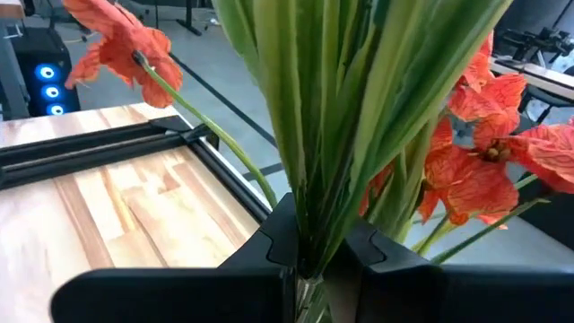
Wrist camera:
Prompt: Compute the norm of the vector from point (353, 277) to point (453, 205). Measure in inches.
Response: 2.1 in

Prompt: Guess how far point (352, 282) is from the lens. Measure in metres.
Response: 0.065 m

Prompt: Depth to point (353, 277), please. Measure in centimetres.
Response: 6.4 cm

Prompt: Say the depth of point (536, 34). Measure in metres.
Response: 2.312 m

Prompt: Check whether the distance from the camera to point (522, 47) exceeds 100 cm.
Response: yes

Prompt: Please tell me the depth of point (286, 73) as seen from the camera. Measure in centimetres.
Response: 6.7 cm

